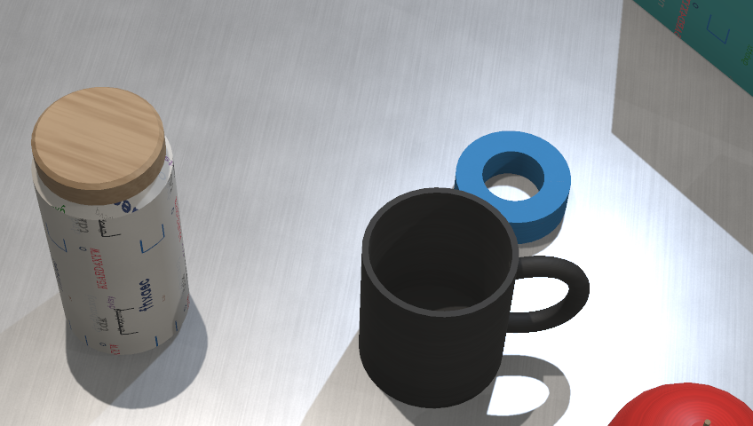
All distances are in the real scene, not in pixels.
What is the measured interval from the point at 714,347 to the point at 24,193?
0.359m

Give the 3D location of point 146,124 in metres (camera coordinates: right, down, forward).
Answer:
(-0.098, -0.038, 0.703)

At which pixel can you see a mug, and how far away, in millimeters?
(446,273), 808 millimeters

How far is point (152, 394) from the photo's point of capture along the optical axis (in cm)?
78.2

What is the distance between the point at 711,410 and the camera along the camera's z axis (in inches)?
27.61

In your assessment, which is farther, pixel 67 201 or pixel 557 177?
pixel 557 177

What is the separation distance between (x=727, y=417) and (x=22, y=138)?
39.9 cm

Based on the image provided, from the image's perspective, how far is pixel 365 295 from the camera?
0.745 metres

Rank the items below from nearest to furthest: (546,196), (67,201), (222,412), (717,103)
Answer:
(67,201)
(222,412)
(546,196)
(717,103)

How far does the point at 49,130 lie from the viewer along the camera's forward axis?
0.699m

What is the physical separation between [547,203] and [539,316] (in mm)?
73

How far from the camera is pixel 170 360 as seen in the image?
2.601ft

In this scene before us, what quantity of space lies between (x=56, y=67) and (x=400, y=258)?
9.43 inches

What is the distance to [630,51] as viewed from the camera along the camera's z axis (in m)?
0.918

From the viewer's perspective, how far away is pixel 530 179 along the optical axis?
2.827 feet

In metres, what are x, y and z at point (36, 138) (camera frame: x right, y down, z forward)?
(-0.144, -0.032, 0.697)

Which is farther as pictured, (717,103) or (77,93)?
(717,103)

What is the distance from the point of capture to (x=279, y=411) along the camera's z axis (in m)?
0.778
